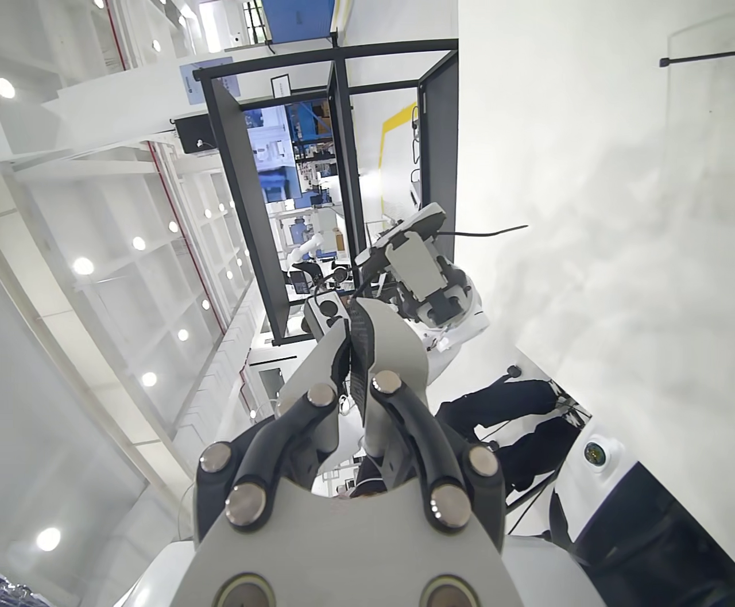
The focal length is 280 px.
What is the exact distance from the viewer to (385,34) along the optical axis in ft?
6.521

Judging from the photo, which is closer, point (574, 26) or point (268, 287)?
point (574, 26)

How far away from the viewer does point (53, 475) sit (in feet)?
6.975

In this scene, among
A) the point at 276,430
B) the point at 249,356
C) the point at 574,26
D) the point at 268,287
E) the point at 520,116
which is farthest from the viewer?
the point at 249,356

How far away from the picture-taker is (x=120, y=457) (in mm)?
2777

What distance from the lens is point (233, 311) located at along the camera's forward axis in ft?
16.244

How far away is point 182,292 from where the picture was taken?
4.017 metres

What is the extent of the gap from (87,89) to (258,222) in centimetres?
335.9

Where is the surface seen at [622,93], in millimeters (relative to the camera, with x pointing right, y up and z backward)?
(218, 170, -191)

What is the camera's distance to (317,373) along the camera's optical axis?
0.093 meters

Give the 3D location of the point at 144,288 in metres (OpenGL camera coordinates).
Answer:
(-2.571, 0.183, -3.372)

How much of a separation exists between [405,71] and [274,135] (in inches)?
75.04

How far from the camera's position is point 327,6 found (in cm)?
272.2

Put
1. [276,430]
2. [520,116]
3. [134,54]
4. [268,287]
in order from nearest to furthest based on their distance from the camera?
[276,430], [520,116], [268,287], [134,54]

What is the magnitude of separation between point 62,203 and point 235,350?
8.907 feet

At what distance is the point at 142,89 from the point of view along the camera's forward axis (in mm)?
2523

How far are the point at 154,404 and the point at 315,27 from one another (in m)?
4.764

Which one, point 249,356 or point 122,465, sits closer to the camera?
point 122,465

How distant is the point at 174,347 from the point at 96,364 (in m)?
1.186

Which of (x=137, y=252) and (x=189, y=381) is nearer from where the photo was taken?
(x=137, y=252)

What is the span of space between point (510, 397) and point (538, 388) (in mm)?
108

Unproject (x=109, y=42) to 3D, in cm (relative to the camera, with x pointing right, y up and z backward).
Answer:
(-287.7, 311.3, -286.4)

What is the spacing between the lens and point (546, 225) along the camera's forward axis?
0.309m
